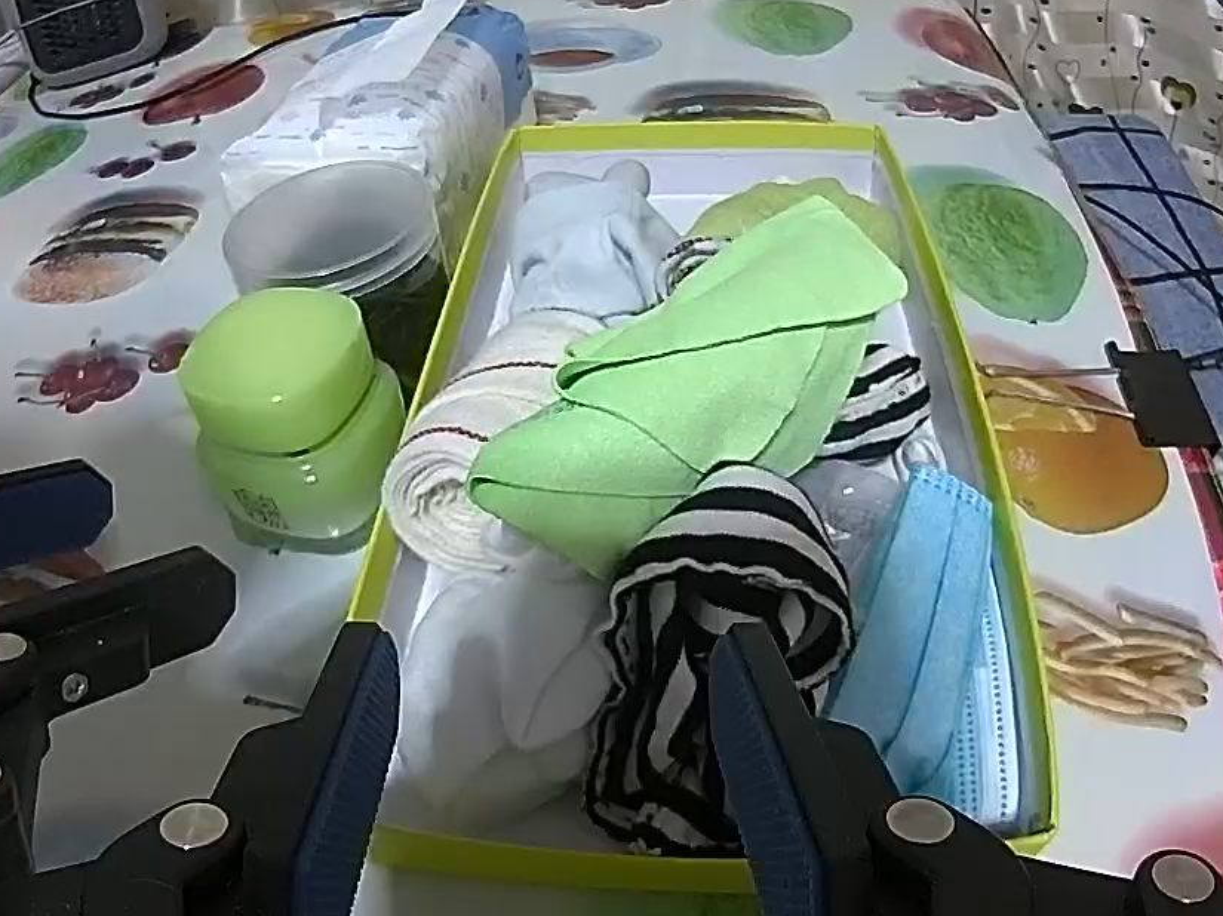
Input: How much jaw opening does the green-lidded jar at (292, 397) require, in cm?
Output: From the image, the width of the green-lidded jar at (292, 397) is estimated at 5.8 centimeters.
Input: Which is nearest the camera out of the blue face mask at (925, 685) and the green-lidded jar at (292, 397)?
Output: Of the blue face mask at (925, 685) and the green-lidded jar at (292, 397), the lower depth value goes to the blue face mask.
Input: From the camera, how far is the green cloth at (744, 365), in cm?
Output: The green cloth at (744, 365) has a depth from the camera of 17.3 centimeters.
